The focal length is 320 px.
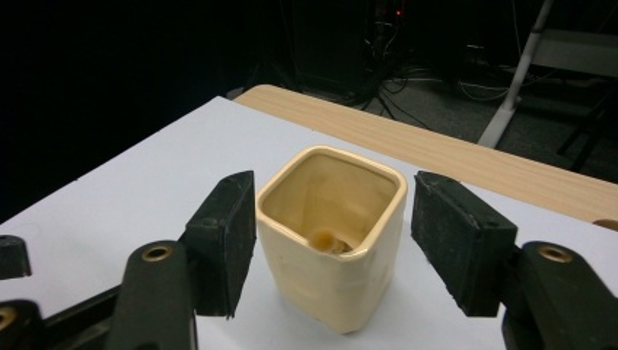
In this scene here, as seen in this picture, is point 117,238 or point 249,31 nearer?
point 117,238

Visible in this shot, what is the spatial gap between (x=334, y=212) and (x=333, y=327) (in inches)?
3.49

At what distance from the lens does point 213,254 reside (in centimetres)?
6.9

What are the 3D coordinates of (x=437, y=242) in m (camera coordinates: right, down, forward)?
(0.034, 0.018, 0.084)

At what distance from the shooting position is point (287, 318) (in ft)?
0.834

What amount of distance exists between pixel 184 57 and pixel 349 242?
125.1 centimetres

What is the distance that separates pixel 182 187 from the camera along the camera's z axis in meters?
0.383

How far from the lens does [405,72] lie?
1.922 m

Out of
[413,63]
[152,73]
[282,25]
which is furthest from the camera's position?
[413,63]

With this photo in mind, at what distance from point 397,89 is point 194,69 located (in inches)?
42.99

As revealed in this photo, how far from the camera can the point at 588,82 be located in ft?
5.289

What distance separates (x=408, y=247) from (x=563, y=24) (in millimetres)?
1724

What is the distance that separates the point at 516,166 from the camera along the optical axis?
15.15 inches

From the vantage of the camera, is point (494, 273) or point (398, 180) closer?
point (494, 273)

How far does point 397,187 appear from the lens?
20.8 centimetres

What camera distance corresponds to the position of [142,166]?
0.418m

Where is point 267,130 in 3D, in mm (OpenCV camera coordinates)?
(-59, -63, 457)
